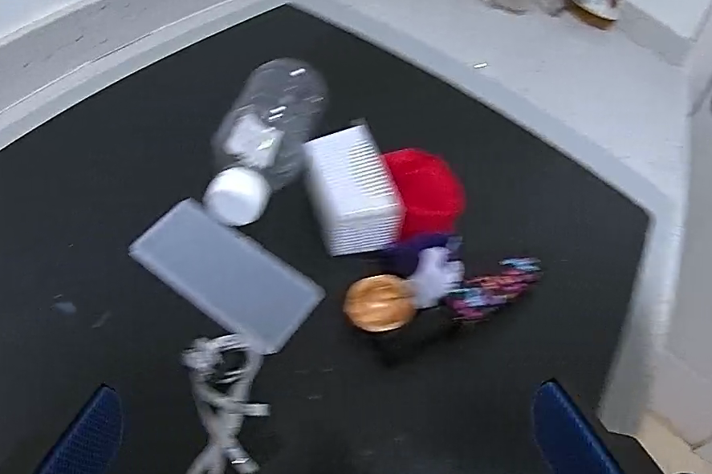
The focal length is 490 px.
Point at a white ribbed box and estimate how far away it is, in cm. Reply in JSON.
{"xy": [351, 188], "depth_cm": 28.3}
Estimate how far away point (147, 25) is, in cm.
43.0
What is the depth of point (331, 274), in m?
0.298
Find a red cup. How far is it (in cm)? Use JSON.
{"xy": [427, 192], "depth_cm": 29.3}
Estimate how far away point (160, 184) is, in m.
0.322
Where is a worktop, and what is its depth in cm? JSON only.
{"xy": [669, 176], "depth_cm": 43.8}
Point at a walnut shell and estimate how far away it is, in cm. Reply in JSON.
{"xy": [377, 304], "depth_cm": 27.4}
